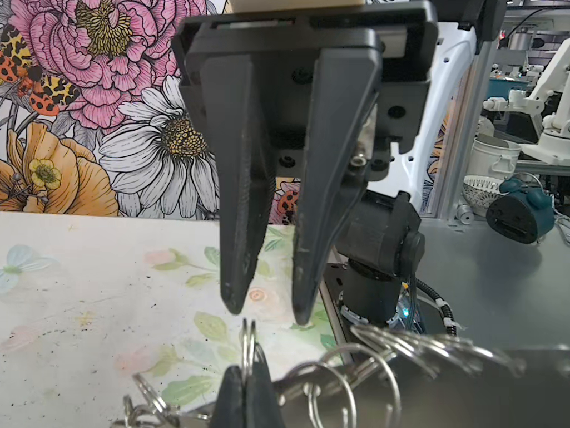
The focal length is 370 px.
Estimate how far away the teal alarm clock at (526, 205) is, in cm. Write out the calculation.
Physical size ≈ 9.9 cm
Edge pixels: (509, 238), (538, 184)
Size in the image = √((538 - 509)² + (238 - 184)²) = 61 px
Distance = focal length · physical size / size in the image = 370 · 9.9 / 61 = 60.0 cm
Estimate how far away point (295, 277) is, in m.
0.108
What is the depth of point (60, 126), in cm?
69.6
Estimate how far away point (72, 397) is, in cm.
33.5
